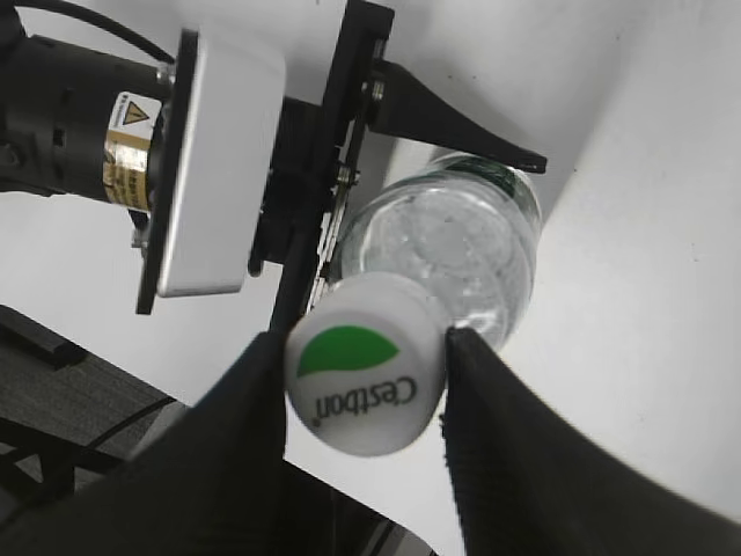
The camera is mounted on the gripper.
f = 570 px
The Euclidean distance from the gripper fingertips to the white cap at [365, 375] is 1.5 cm.
